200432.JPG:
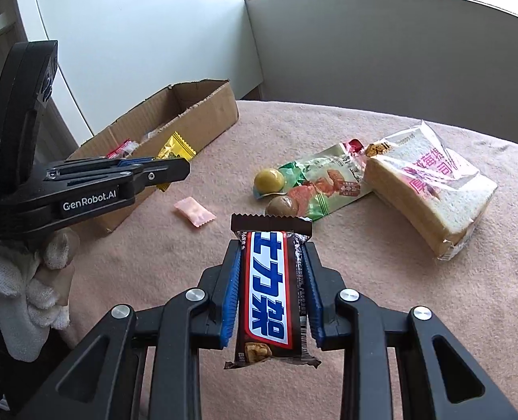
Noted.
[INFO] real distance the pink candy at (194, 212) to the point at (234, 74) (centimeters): 60.4
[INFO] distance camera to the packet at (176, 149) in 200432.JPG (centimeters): 19.1
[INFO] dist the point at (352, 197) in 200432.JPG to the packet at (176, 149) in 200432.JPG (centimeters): 15.7
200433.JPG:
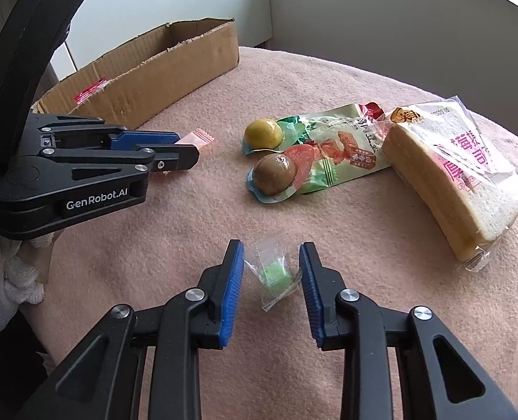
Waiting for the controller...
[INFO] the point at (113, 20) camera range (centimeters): 28.6
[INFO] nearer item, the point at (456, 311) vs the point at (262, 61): point at (456, 311)
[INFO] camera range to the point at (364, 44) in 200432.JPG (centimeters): 53.7
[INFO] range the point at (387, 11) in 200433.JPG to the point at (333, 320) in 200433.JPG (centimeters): 70.8
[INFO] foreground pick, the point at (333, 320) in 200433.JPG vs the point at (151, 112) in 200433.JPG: point at (333, 320) in 200433.JPG
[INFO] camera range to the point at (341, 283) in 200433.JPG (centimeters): 8.8
